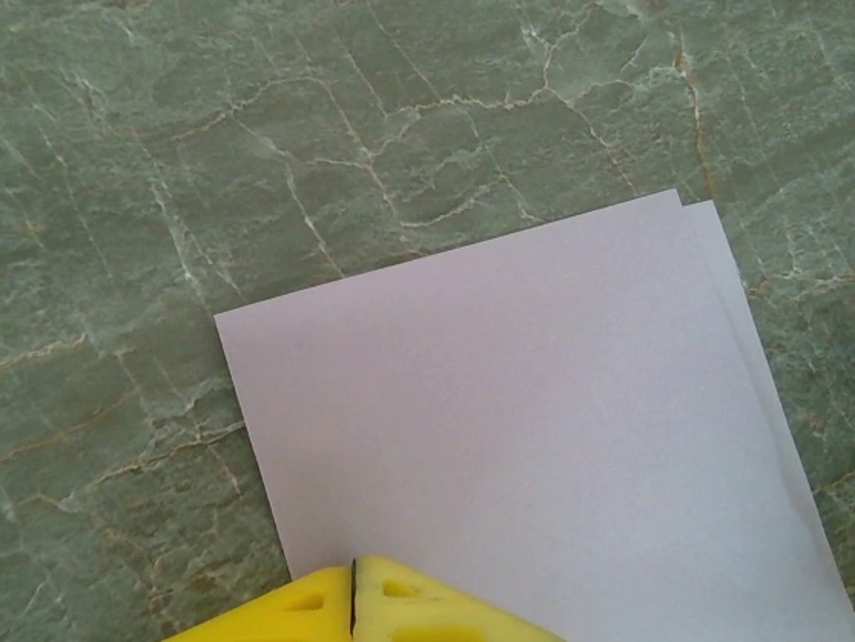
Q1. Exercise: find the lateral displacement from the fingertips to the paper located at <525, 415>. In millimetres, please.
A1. 28 mm to the right.

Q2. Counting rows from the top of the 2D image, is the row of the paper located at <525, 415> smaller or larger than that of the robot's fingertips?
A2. Smaller.

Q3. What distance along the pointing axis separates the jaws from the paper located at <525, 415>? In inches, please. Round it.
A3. About 1 in.

